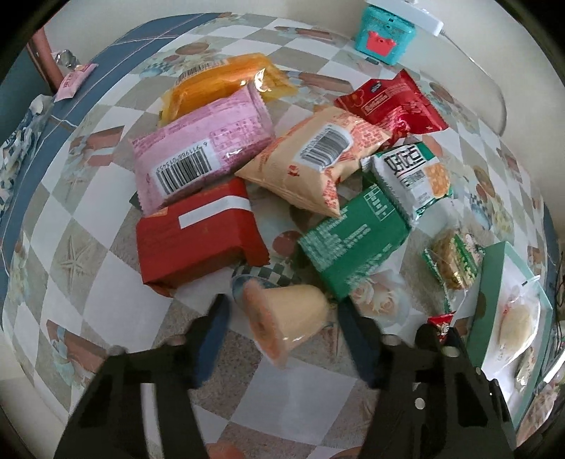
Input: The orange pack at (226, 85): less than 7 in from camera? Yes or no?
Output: Yes.
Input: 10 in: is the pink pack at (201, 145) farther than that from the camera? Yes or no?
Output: No.
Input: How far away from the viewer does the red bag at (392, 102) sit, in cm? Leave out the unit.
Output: 12.8
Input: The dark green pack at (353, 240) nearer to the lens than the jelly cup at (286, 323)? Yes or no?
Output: No.
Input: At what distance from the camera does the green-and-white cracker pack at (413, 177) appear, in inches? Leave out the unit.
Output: 5.0
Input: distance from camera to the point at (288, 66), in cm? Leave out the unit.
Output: 18.3
